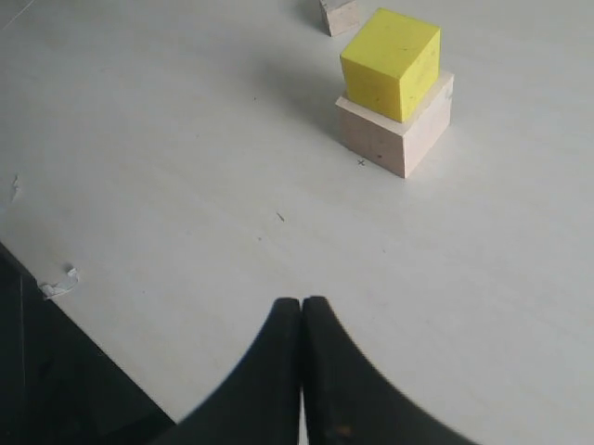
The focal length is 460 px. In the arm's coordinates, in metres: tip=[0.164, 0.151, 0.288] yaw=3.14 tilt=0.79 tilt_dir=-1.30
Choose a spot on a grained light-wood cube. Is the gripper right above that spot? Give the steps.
Grained light-wood cube: at (393, 144)
Spot straight below the gripper: (383, 378)
Offset right in the image ≈ 0.027 m
Offset up in the image ≈ 0.207 m
Image right, in the arm's axes = (cos(yaw), sin(yaw)) = (cos(3.14), sin(3.14)) = (-1.000, 0.002)
Image up, in the arm's axes = (-sin(yaw), cos(yaw)) = (-0.002, -1.000)
Move = offset right * image right + offset up * image up = 0.027 * (-1.000, 0.002) + 0.207 * (-0.002, -1.000) = (-0.027, -0.207) m
Target = tip + move = (0.164, 0.151) + (-0.027, -0.207) = (0.137, -0.056) m
Length of the move = sqrt((-0.027)^2 + (-0.207)^2) = 0.209 m
Lined up (within 0.02 m)? 0.209 >= 0.02, so no
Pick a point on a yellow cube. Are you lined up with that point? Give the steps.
Yellow cube: at (391, 60)
Spot straight below the gripper: (383, 378)
Offset right in the image ≈ 0.031 m
Offset up in the image ≈ 0.238 m
Image right, in the arm's axes = (cos(yaw), sin(yaw)) = (cos(3.14), sin(3.14)) = (-1.000, 0.002)
Image up, in the arm's axes = (-sin(yaw), cos(yaw)) = (-0.002, -1.000)
Move = offset right * image right + offset up * image up = 0.031 * (-1.000, 0.002) + 0.238 * (-0.002, -1.000) = (-0.031, -0.238) m
Target = tip + move = (0.164, 0.151) + (-0.031, -0.238) = (0.133, -0.087) m
Length of the move = sqrt((-0.031)^2 + (-0.238)^2) = 0.240 m
Lined up (within 0.02 m)? 0.240 >= 0.02, so no
